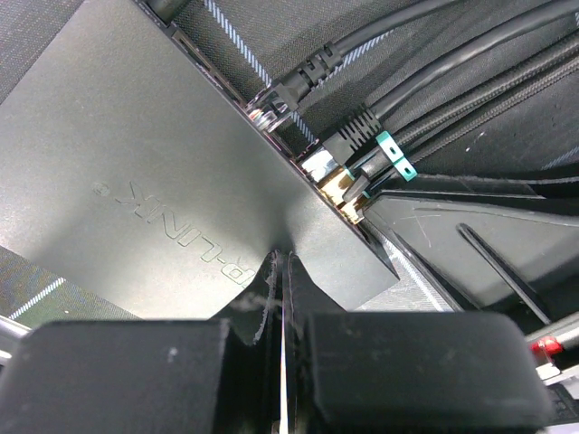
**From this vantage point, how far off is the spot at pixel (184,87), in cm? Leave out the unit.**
10.6

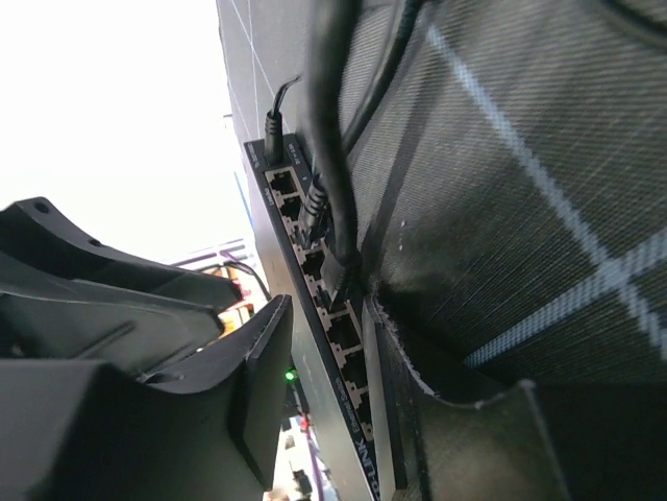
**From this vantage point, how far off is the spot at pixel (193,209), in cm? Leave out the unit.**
63.4

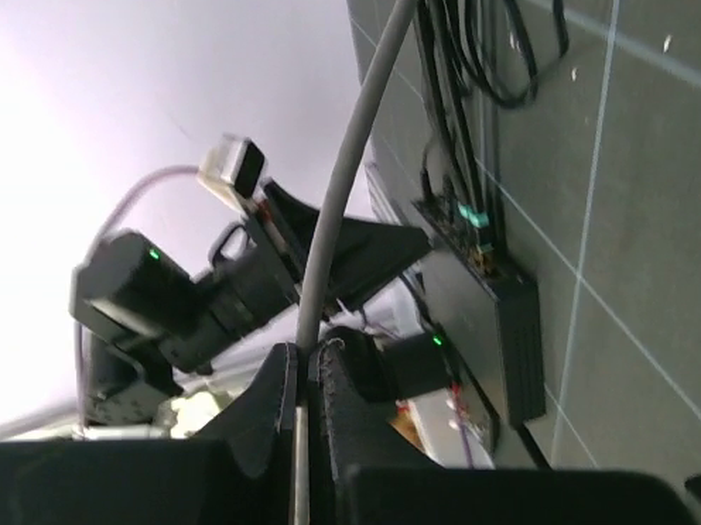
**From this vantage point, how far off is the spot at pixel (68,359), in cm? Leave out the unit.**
80.9

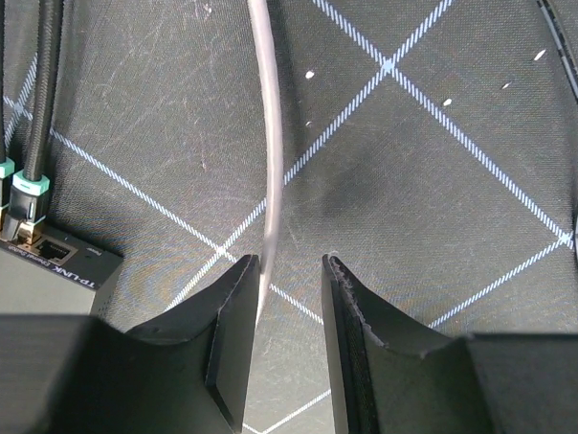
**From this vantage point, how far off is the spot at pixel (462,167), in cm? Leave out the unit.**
14.5

